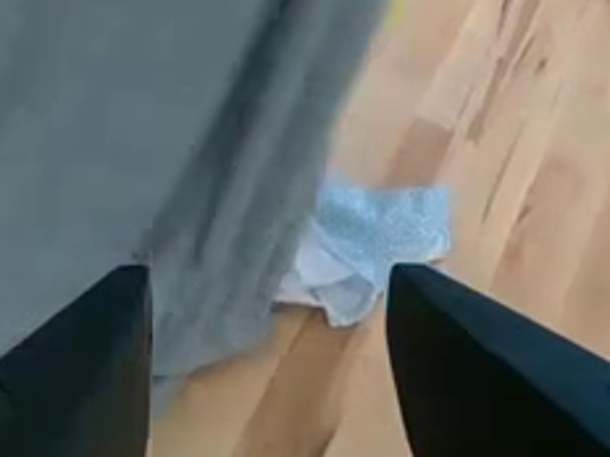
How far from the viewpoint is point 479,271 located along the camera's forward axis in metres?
0.54

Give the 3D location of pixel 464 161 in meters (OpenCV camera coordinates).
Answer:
(0.104, -0.045, 0.582)

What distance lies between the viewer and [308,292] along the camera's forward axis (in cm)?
49.6

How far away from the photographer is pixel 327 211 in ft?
1.75

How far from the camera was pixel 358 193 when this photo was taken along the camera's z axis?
0.55m

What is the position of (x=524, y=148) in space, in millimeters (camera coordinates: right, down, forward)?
(146, -55, 594)

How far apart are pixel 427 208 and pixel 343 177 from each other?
5.7 cm

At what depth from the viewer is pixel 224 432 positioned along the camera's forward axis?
0.47m

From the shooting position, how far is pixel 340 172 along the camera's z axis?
0.56m

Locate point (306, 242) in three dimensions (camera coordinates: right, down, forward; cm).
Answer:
(-0.1, 0.8, 51.0)

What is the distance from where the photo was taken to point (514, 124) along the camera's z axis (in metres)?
0.60

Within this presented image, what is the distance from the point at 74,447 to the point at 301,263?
0.43 meters

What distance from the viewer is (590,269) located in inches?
21.70

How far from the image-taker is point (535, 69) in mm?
633
